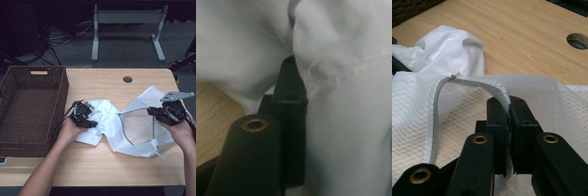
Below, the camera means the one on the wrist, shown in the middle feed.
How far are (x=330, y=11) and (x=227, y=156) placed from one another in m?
0.048

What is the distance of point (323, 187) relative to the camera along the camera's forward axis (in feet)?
0.255

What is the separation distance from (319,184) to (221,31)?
0.196 ft

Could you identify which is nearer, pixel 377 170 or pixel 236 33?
pixel 377 170

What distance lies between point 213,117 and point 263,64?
0.087ft

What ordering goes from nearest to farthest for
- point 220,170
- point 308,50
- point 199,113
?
point 220,170
point 308,50
point 199,113

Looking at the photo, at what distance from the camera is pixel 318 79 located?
85 mm

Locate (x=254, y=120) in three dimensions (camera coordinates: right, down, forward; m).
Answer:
(-0.010, 0.006, 0.078)

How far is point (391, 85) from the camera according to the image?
78 millimetres

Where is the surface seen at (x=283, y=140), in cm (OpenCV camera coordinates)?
(-0.2, 1.1, 8.1)

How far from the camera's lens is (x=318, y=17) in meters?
0.086

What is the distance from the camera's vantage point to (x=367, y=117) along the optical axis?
7.6 cm

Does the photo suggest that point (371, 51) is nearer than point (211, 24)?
Yes

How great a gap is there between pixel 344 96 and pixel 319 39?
0.019 m

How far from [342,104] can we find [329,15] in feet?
0.086

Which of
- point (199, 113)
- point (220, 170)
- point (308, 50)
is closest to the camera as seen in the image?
point (220, 170)

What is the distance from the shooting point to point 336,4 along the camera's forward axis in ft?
0.272

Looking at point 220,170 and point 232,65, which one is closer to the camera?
point 220,170

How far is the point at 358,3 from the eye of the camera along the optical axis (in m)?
0.080

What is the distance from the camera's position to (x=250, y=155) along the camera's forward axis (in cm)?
6.6

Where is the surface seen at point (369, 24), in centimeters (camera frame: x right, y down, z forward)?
(2.1, -2.0, 7.9)

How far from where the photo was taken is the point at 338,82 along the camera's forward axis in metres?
0.080
